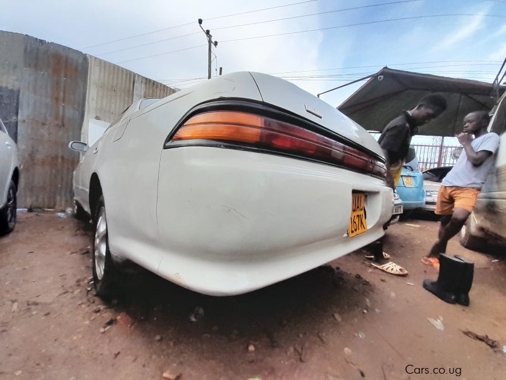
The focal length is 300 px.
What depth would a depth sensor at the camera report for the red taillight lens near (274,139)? The range from the camera to the red taillight lens near (274,139) is 1.34 m.
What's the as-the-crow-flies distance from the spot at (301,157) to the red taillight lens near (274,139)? Measured point to point, the spot at (301,157) and the red taillight lens near (274,139) are 0.18 m apart.
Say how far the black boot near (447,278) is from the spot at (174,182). The estimated distance from the spot at (174,182) to the black boot near (447,278) is 2.31 m.
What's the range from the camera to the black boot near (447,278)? The distance between the lens and the black boot near (447,278) is 2.42 m.
